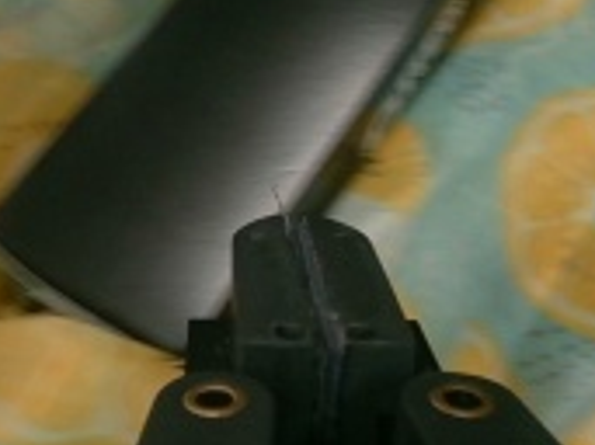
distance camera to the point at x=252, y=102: 15 centimetres
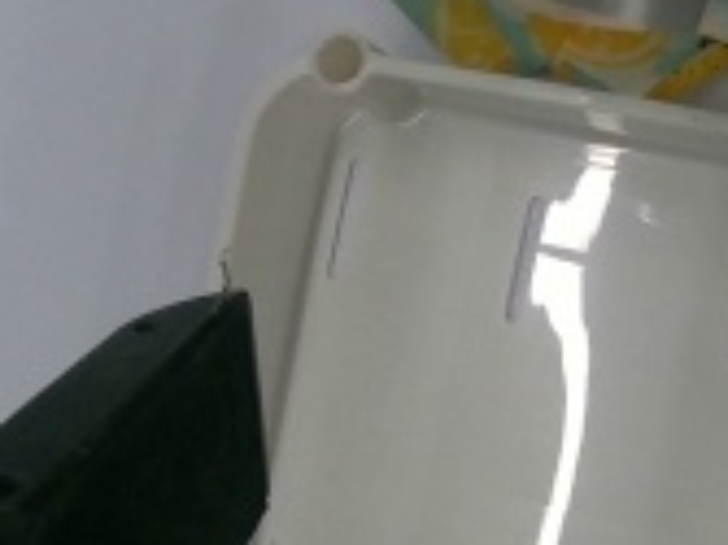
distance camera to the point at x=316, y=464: 29 centimetres
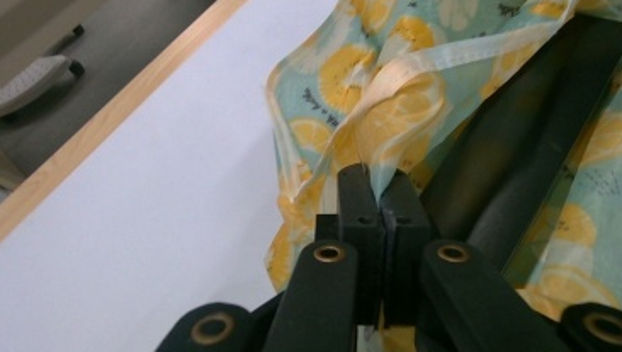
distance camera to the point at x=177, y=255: 27 centimetres
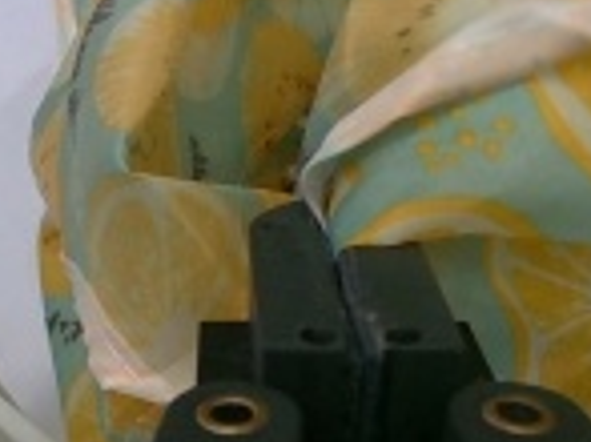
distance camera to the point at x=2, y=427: 18 centimetres
